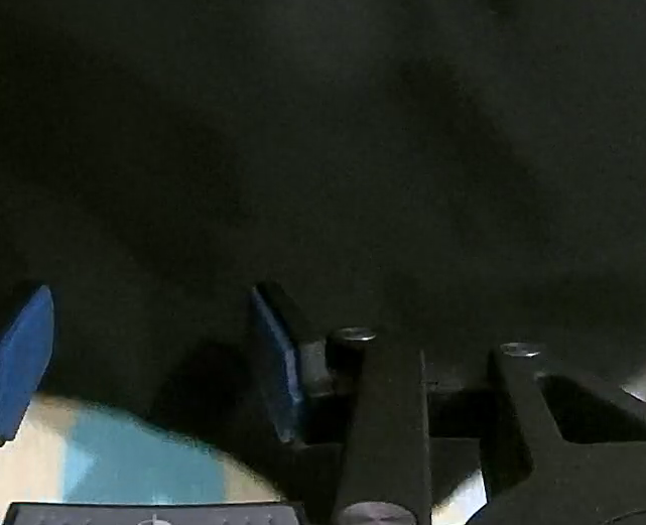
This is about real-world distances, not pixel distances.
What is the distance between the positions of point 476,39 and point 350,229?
0.231 feet

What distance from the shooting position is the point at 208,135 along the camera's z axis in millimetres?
186

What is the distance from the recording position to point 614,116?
213 mm

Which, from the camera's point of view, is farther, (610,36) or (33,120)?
(610,36)

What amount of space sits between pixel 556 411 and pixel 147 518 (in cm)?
5.5

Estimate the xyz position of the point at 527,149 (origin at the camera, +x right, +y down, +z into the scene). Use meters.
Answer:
(0.058, -0.029, 0.204)

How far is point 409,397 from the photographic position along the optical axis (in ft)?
0.302

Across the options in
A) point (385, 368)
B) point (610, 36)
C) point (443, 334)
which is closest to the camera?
point (385, 368)

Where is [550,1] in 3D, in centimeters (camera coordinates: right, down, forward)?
(7.3, -7.6, 21.5)

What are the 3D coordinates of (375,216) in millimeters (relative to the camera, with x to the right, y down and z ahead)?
(13, -11, 189)

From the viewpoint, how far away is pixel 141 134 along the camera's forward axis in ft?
0.599

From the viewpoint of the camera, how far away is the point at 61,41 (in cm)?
18.2

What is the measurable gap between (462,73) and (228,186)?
0.074m

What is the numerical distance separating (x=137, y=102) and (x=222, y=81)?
0.075 ft

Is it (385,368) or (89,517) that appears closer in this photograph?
(89,517)

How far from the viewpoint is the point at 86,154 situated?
0.588 ft

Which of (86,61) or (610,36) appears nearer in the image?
(86,61)

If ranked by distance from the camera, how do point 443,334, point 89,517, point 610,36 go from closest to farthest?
point 89,517
point 443,334
point 610,36

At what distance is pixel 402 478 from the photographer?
7.8cm

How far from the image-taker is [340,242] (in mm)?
183

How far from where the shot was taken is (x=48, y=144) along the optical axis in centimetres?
17.8

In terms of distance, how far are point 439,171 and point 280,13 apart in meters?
0.061

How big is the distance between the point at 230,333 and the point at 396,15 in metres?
0.101
